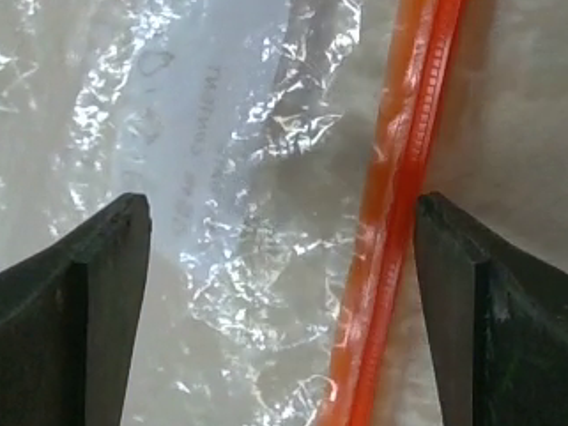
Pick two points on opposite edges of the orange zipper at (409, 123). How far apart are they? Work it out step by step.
Physical size ≈ 1.3 cm
Endpoints: (379, 116), (434, 129)
Size in the image = √((434 − 379)² + (129 − 116)²) = 57 px
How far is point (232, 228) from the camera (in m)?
0.188
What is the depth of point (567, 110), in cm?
14.4
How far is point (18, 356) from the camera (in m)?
0.077
